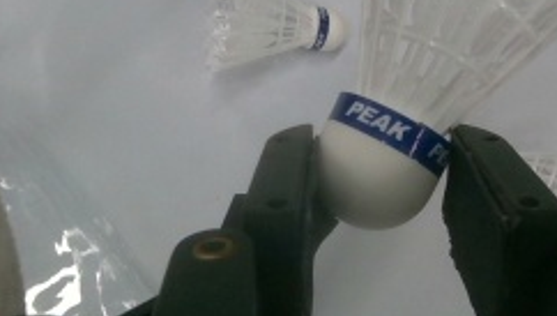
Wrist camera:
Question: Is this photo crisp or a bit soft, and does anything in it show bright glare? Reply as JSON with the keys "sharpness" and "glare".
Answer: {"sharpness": "a bit soft", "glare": true}

Question: Estimate depth: the shuttlecock at pixel (383,176). Tell me briefly.
Answer: It's about 0.093 m away.

Question: Quick check: how far is the point at (153,1) from the shuttlecock at pixel (383,176)? Tell me briefly.
Answer: Estimated: 0.249 m.

Question: Looking at this photo, what's the depth of the point at (470,181)? Tell me briefly.
Answer: The point at (470,181) sits about 0.086 m away.

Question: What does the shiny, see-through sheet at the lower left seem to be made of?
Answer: Clear plastic

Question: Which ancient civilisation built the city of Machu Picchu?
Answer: The Inca built Machu Picchu in the 15th century.

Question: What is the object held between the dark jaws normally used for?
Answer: Playing badminton

Question: What's the straight distance from the point at (265,199) over to the point at (470,181)? Tell me briefly.
Answer: 0.036 m

